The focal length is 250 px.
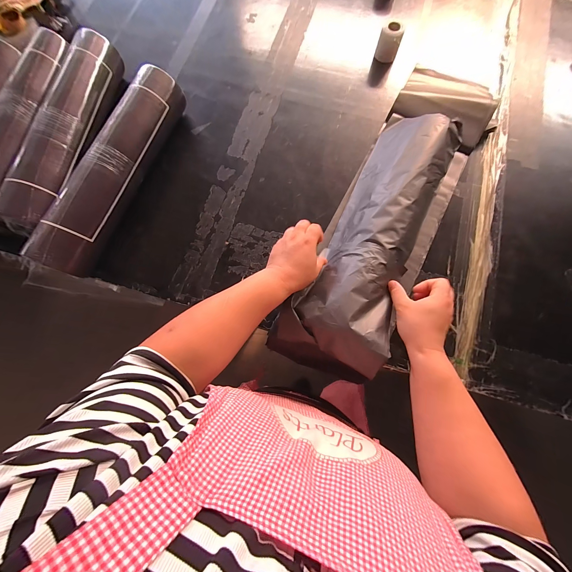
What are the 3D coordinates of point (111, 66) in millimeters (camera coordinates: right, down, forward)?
(-420, -531, 598)

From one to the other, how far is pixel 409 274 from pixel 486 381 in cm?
25.2

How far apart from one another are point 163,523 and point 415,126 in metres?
0.688

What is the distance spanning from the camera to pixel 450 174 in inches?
22.08

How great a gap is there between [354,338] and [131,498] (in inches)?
11.98

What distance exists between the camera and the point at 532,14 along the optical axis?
0.696 meters

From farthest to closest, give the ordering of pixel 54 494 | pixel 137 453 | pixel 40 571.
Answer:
pixel 137 453
pixel 54 494
pixel 40 571

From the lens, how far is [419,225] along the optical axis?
44.6 cm

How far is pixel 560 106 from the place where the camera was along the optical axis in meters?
0.617

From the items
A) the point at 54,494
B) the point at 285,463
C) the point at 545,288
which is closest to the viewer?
the point at 54,494

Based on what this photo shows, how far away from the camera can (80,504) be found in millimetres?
146

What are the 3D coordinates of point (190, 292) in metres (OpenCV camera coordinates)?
(-0.200, 0.013, 0.518)

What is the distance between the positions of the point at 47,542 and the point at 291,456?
0.161 meters

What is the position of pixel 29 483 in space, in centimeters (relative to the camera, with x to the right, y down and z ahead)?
(-15.9, 12.3, 15.4)

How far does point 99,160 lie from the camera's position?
1.621 feet

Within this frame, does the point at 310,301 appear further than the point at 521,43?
No

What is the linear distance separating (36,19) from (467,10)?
47.41 inches

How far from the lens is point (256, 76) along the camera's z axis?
659 millimetres

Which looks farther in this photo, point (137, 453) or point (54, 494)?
point (137, 453)

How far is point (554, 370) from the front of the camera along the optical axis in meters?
0.481

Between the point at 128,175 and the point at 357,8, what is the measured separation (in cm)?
81.3

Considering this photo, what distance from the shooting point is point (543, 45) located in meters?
0.668

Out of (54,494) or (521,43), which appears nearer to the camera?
(54,494)
